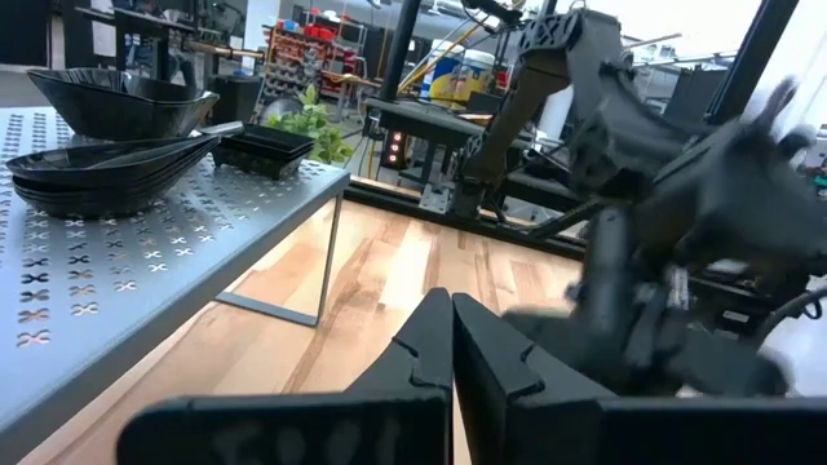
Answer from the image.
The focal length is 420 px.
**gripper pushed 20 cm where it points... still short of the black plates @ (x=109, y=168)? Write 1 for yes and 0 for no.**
0

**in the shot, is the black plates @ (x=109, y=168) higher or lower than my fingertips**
Higher

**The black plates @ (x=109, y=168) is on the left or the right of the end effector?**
Left

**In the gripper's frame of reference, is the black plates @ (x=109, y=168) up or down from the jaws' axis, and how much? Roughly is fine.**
Up: 2 cm

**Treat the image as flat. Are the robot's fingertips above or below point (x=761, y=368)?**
Above

